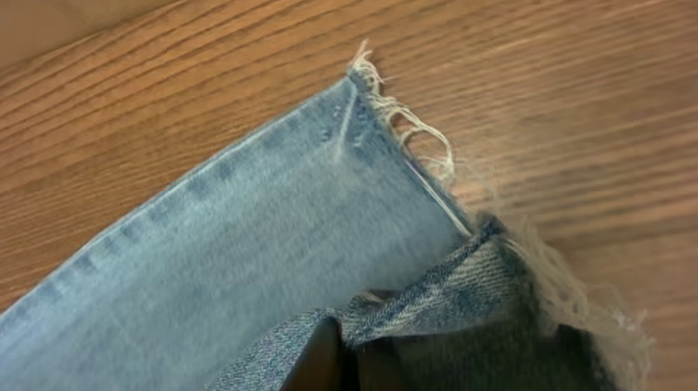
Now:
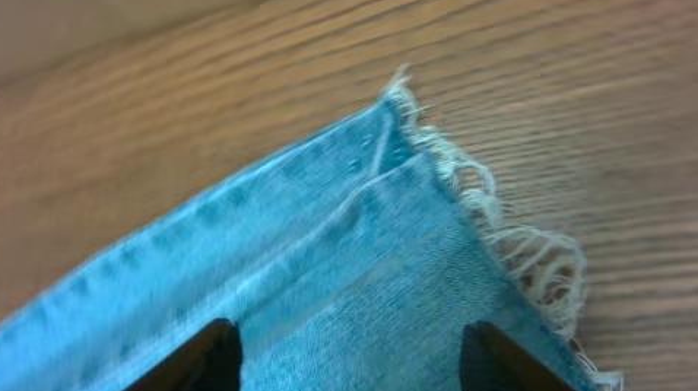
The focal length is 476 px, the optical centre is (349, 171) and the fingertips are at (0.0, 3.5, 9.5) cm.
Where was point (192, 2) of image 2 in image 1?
out of view
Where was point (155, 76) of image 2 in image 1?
[121, 65]
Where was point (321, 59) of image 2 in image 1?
[271, 38]
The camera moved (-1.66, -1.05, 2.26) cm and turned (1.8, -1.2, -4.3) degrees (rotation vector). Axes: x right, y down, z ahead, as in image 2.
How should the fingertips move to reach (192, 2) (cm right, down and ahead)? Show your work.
In image 1: out of view, so can't triangulate
Depth by eye ≈ 23.0 cm
Right of the camera ≈ -7.7 cm
Down from the camera ≈ -8.3 cm
Offset = (right, down, depth) − fingertips = (-7.7, -8.3, 23.0) − (0.0, 3.5, 9.5) = (-7.7, -11.8, 13.5) cm
Between the fingers? no
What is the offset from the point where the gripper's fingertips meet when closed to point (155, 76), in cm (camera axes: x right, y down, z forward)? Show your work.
In image 1: (121, 65)
Lens distortion: small, but the parallax is too slight for a reliable depth
Depth by eye ≈ 24.4 cm
Right of the camera = (x − centre x) × depth ÷ focal length = (155 − 349) × 24.4 ÷ 476 = -9.9 cm
Down from the camera = (y − centre y) × depth ÷ focal length = (76 − 171) × 24.4 ÷ 476 = -4.9 cm
Offset = (right, down, depth) − fingertips = (-9.9, -4.9, 24.4) − (0.0, 3.5, 9.5) = (-9.9, -8.4, 14.9) cm
Between the fingers? no
